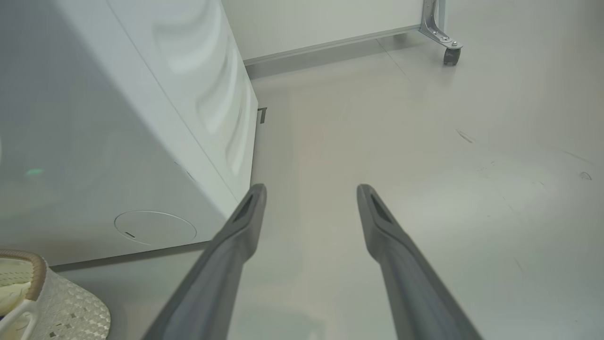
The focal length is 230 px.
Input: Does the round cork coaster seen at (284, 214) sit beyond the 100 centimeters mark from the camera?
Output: I can't find the round cork coaster in this picture.
Input: Is there a castor wheel in view?
Output: yes
